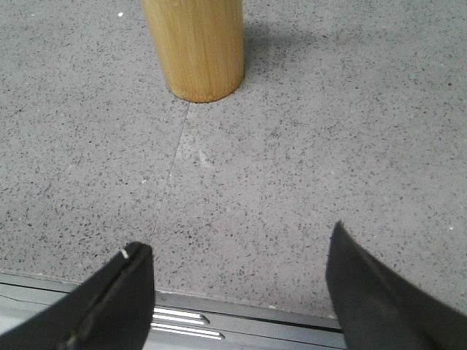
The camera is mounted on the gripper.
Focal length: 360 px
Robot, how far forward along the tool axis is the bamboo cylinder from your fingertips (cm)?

19 centimeters

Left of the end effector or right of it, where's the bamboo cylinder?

left

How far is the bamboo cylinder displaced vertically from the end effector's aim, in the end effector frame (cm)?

up 7 centimeters

